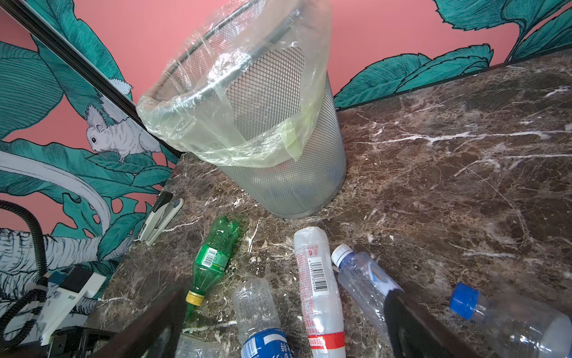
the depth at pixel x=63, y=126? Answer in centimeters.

57.4 centimeters

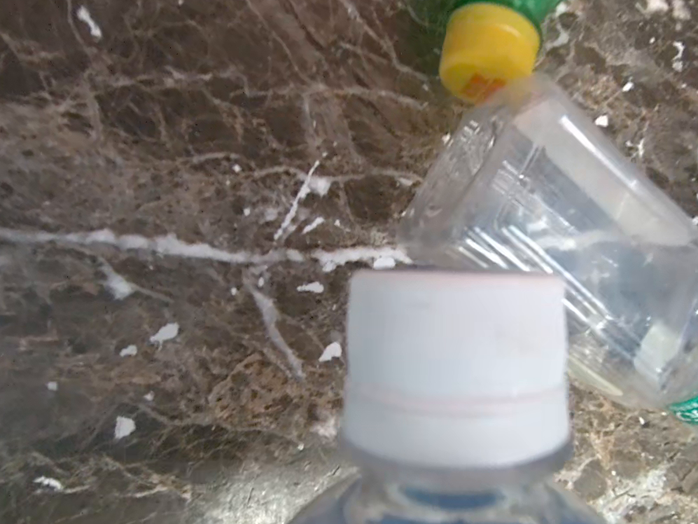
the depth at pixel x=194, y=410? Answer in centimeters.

17.1 centimeters

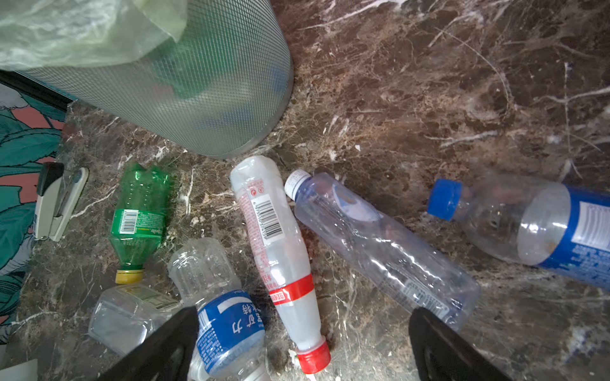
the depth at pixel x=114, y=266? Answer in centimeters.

37.0 centimeters

